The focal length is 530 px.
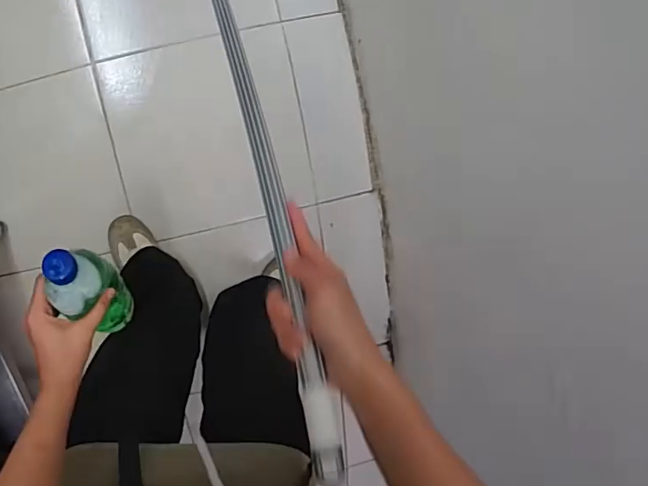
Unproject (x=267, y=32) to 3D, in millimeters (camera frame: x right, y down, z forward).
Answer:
(-103, -436, 1042)

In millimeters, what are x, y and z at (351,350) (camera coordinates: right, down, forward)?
(23, 82, 403)

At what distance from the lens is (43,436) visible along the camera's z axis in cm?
42.4

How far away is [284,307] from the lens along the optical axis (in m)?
0.434

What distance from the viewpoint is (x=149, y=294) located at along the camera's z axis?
94.8cm

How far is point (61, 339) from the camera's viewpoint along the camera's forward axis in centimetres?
48.1

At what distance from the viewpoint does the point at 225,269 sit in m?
1.133

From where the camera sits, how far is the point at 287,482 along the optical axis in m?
0.576

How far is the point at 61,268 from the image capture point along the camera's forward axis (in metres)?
0.430

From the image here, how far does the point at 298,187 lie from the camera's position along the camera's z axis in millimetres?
1156

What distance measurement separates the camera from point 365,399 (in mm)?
402
